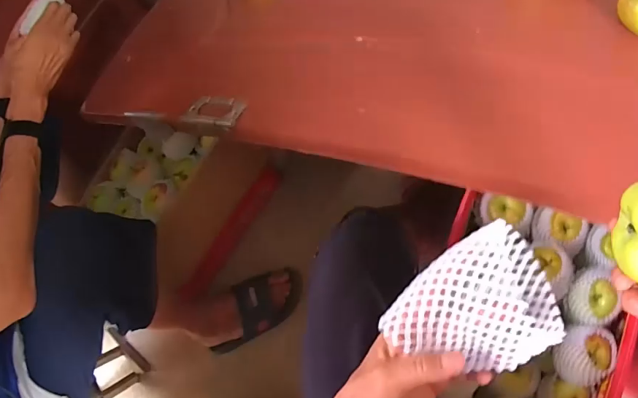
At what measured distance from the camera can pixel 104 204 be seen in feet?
2.800

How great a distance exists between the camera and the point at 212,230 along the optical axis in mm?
855

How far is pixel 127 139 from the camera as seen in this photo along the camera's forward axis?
0.939 m

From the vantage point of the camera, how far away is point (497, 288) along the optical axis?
0.842 ft

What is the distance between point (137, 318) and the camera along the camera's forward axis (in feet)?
2.094

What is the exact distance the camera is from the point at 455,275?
0.912ft

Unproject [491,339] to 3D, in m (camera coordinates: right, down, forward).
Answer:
(0.107, 0.089, 0.258)

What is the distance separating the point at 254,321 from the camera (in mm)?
864

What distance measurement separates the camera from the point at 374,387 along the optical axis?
0.269 m

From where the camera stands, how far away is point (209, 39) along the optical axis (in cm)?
70.4
